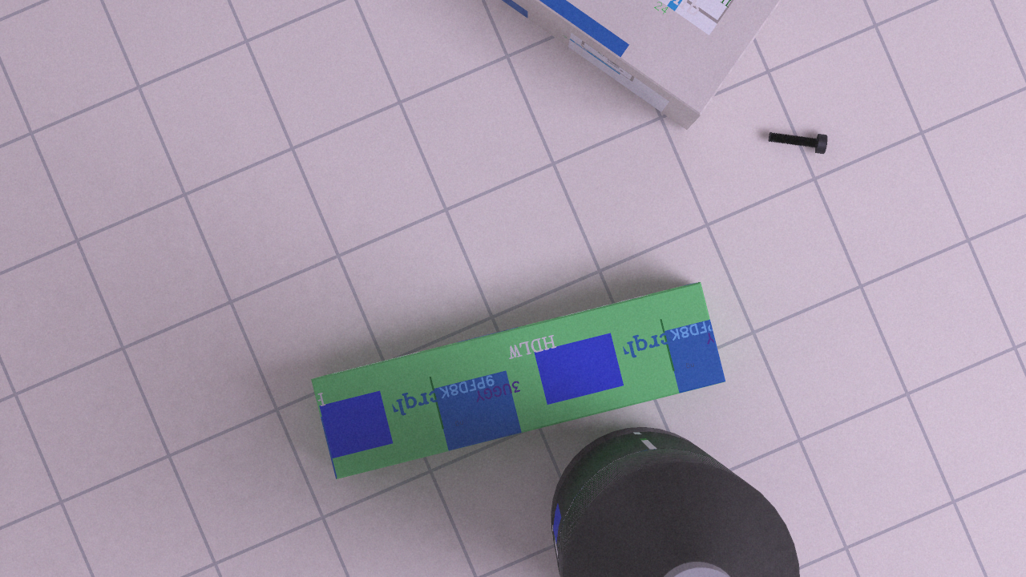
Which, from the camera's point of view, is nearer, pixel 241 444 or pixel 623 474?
pixel 623 474

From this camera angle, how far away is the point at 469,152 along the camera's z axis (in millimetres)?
978

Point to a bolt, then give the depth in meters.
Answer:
(801, 141), 0.972 meters

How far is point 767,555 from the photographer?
2.362 ft

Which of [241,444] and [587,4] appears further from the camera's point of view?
[241,444]

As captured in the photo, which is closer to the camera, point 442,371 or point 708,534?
point 708,534

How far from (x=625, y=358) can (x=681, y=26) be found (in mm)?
157

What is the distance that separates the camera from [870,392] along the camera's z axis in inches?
38.45

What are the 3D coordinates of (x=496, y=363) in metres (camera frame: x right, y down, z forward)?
(-0.008, 0.035, 0.940)

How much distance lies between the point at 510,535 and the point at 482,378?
87 millimetres

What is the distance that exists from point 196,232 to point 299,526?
15.1cm

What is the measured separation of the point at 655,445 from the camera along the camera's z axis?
843 millimetres

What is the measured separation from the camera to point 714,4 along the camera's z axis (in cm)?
90.7

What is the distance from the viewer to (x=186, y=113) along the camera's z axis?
978 millimetres

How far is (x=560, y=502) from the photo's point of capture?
891mm

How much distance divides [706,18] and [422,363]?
0.207 m

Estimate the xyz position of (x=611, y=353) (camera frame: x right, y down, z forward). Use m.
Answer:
(0.046, 0.030, 0.940)

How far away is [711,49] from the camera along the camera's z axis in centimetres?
90.6
